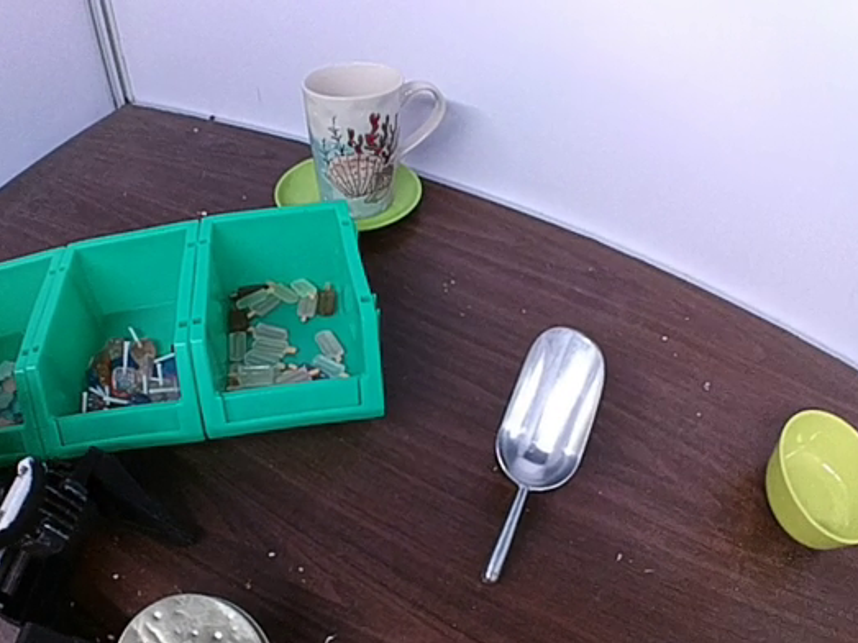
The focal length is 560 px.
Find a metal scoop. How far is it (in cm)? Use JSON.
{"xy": [545, 427], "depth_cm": 34.9}
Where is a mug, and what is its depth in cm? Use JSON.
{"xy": [356, 99], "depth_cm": 42.3}
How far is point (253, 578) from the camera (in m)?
0.331
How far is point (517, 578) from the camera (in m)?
0.335
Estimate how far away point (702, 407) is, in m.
0.416
